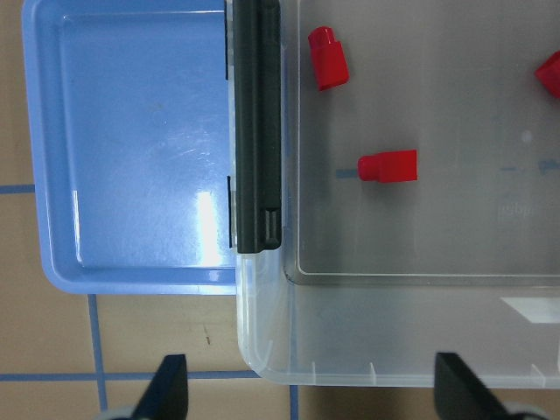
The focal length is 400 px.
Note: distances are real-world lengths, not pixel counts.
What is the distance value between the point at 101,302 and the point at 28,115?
0.742 ft

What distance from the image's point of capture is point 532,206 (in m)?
0.450

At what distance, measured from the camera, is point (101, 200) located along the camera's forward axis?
1.539ft

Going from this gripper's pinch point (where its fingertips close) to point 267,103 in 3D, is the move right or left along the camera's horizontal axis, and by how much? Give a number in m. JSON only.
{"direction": "left", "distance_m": 0.023}

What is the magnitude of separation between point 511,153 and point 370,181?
0.512ft

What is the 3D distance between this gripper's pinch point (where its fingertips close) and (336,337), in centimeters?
21.4

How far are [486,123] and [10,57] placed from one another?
0.534 m

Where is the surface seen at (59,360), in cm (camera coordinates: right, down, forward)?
(-27.6, 18.7, 49.8)

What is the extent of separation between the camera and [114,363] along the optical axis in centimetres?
49.5

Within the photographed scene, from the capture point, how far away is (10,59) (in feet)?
1.487

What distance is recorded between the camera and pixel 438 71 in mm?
435

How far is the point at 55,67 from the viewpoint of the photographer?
1.467ft

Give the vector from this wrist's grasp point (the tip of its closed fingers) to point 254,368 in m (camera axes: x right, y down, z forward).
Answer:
(-0.034, 0.061, 0.144)

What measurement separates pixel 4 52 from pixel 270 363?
1.467 ft

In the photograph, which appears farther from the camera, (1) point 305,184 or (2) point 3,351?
(2) point 3,351

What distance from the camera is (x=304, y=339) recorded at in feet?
1.176

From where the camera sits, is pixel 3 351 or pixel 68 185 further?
pixel 3 351

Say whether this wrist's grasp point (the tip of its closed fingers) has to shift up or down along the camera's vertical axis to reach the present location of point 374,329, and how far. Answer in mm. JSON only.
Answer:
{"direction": "down", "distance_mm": 54}

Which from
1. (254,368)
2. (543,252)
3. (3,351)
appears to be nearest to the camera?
(254,368)

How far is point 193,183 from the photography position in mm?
462

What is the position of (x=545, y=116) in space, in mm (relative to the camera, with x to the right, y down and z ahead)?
(284, -101, 437)

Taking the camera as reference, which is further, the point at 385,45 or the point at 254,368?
the point at 385,45

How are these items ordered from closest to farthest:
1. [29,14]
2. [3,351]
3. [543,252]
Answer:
[29,14]
[543,252]
[3,351]

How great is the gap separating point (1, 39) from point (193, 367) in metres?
0.437

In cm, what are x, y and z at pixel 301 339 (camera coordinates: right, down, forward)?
(1.6, 11.5, 36.0)

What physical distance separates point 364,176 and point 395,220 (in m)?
0.070

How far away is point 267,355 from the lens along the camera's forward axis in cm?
31.4
